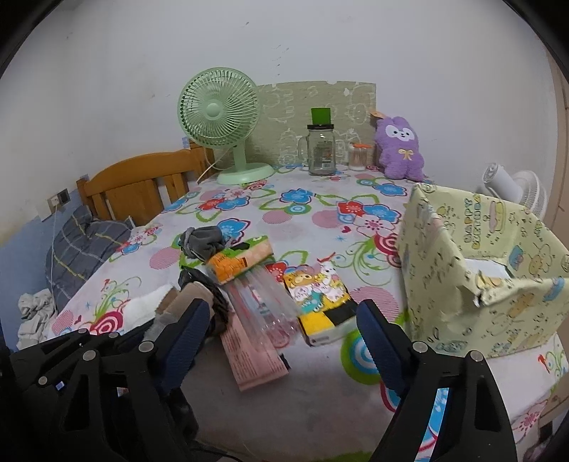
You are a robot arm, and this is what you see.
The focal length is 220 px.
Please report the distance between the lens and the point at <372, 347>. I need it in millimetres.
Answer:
87 millimetres
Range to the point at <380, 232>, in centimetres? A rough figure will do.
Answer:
31 centimetres
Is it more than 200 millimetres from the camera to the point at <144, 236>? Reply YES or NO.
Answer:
YES
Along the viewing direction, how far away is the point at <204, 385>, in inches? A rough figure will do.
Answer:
6 inches
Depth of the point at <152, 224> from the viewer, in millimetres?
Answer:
413 millimetres
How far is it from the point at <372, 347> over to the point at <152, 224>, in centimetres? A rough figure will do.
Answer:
47 centimetres
